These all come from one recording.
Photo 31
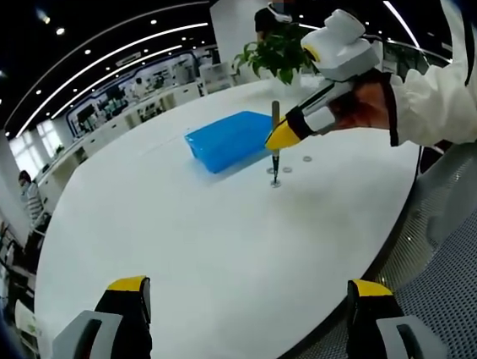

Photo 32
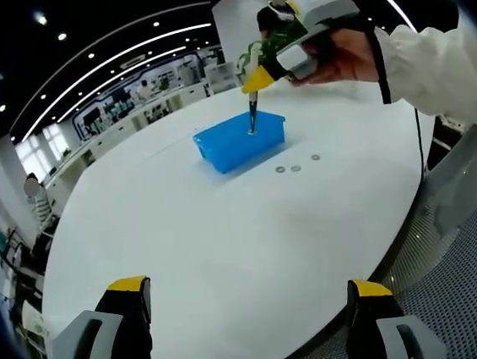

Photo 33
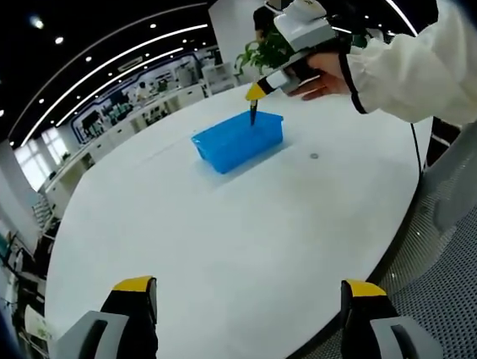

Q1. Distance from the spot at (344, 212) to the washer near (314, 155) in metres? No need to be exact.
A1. 0.14

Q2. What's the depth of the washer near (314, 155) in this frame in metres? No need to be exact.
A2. 0.30

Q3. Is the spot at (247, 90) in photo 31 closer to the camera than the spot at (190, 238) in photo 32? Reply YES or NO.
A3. NO

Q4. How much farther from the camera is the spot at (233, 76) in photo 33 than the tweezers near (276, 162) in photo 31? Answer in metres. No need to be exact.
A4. 2.27

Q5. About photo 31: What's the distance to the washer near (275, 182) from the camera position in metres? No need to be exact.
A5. 0.27

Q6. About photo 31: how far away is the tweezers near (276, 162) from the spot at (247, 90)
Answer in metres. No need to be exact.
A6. 0.80

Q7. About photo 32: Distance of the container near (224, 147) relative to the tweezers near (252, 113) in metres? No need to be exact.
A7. 0.09

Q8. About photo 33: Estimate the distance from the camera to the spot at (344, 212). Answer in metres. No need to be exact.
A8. 0.19

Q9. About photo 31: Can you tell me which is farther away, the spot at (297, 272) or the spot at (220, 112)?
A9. spot at (220, 112)

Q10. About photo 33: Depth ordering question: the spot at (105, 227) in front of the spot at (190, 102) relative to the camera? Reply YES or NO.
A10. YES

